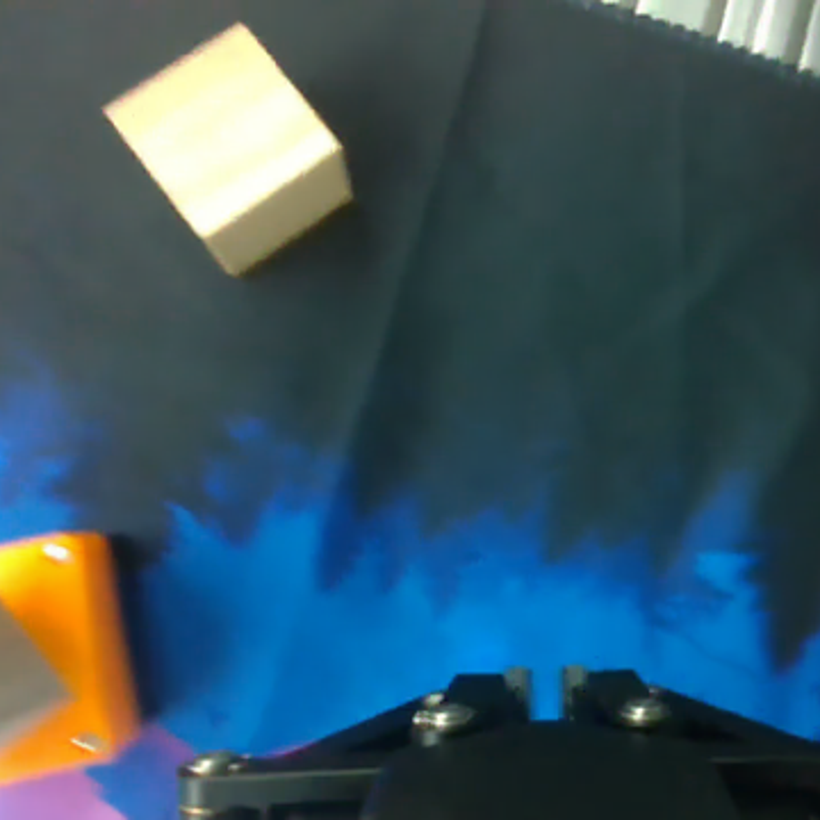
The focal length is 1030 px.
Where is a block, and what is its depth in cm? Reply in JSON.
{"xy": [231, 140], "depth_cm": 38.0}
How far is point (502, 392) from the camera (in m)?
0.439
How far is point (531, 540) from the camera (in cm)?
43.3
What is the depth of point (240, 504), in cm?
42.0
